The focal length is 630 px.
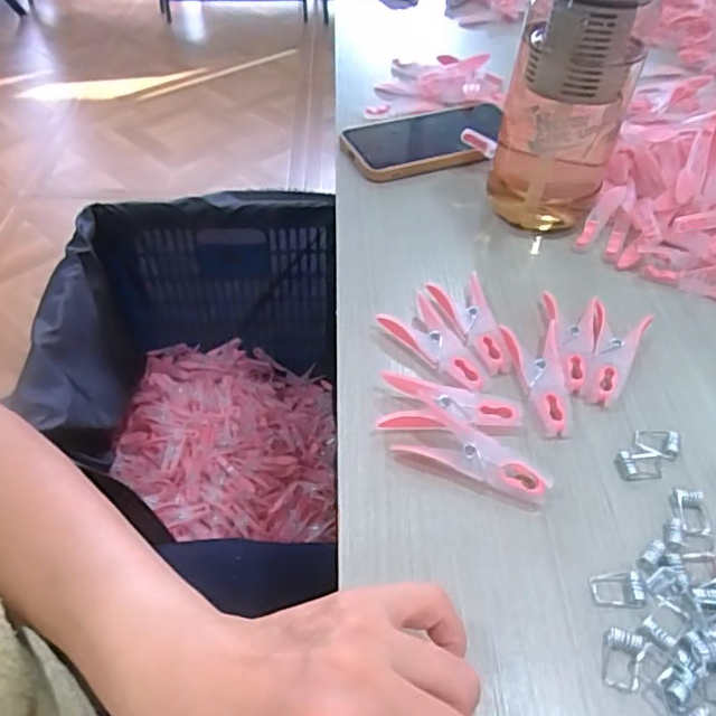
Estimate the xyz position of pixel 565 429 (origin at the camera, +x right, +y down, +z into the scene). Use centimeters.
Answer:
(11.3, 3.9, 34.1)

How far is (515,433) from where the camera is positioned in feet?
1.11

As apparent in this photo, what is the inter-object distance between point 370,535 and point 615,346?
186 millimetres

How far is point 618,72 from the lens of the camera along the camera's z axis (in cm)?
37.3

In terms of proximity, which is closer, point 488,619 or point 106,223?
point 488,619

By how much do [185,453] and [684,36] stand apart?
83.7cm

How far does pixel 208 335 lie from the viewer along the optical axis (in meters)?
1.24

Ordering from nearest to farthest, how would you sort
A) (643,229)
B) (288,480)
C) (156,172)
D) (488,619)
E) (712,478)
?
(488,619), (712,478), (643,229), (288,480), (156,172)

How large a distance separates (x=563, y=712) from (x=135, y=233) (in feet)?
3.35

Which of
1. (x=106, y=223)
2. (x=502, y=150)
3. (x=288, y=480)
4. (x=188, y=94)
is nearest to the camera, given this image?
(x=502, y=150)

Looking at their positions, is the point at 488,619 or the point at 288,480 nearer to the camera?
the point at 488,619

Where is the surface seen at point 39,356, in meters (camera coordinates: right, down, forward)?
(-0.420, -0.002, 0.827)

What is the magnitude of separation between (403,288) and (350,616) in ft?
0.79

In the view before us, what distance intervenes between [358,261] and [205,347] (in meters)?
0.87

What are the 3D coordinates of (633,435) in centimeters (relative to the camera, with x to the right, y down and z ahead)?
(15.0, 4.2, 34.1)

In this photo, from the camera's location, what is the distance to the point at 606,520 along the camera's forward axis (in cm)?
31.0

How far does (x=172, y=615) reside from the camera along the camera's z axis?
24.7cm

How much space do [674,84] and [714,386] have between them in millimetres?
374

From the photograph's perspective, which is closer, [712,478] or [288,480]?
[712,478]

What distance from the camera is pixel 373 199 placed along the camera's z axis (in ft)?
1.63

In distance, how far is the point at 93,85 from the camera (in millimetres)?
2170

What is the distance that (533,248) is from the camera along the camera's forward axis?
18.00 inches

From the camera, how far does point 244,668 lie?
0.22m
